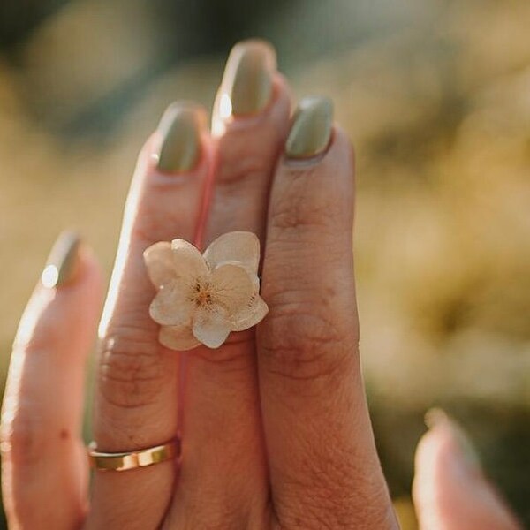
the gold ring near (x=132, y=457) camera range (cm): 25.8
estimated 3D distance, the gold ring near (x=132, y=457) to the flower ring near (x=205, y=290) (cm): 4.1
Distance (the spot at (x=241, y=437), the spot at (x=216, y=227)) (cm): 4.5
the flower ring near (x=205, y=290) z-depth (cm): 24.5
the spot at (x=241, y=437) depth value (cm): 25.9
